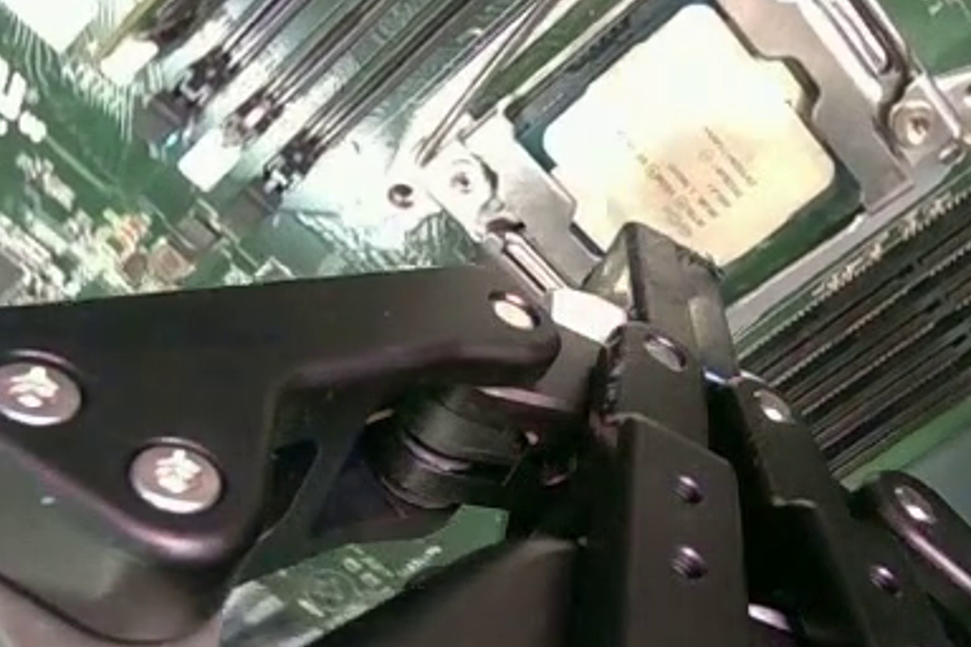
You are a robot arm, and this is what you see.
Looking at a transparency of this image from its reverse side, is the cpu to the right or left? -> left
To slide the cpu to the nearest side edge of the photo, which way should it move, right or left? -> right
